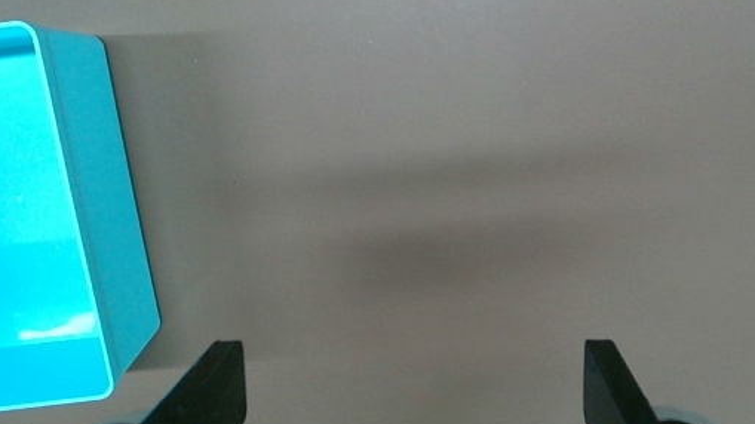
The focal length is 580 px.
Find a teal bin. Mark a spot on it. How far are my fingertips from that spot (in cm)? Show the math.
Where the fingertips would meet: pixel (416, 349), depth ≈ 16.4 cm
Teal bin: pixel (64, 292), depth ≈ 57.5 cm
Ahead = object depth − fingertip depth = 57.5 − 16.4 = 41.1 cm
Right of the fingertips ≈ -38.1 cm
Down from the fingertips ≈ 10.0 cm
Straight-line distance = √(ahead² + right² + down²) = √(41.1² + (-38.1)² + 10.0²) = 56.9 cm
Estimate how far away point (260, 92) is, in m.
0.55
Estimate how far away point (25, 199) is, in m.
0.56
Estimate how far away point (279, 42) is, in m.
0.54
